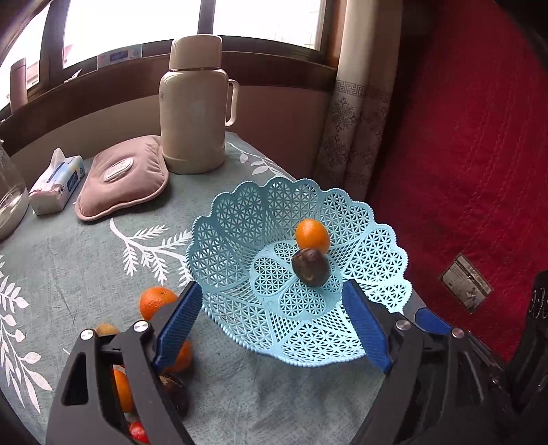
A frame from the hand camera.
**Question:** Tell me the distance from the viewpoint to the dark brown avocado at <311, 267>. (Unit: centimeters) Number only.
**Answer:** 19.4

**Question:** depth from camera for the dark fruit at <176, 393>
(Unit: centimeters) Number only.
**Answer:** 10.9

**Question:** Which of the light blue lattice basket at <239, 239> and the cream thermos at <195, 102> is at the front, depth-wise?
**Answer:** light blue lattice basket

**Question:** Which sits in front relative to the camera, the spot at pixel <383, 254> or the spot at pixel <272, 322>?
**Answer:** spot at pixel <272, 322>

